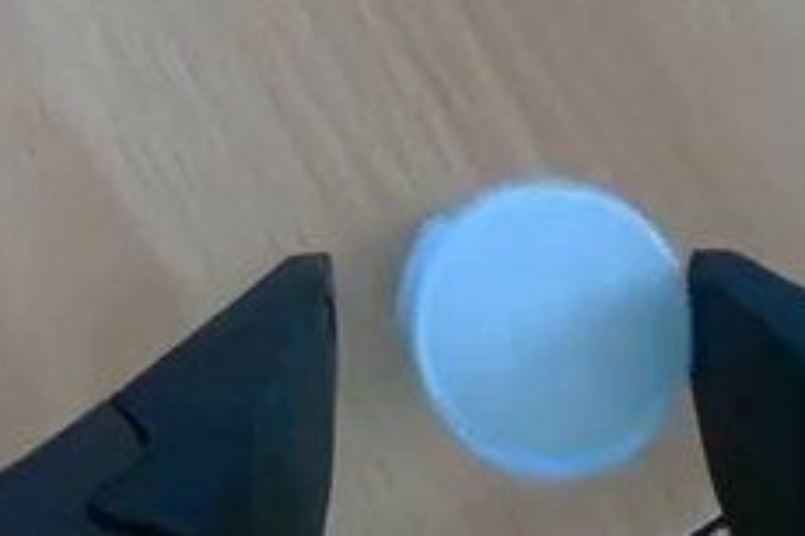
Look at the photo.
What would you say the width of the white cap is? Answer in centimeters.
2.5
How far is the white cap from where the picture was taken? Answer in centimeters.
10.3
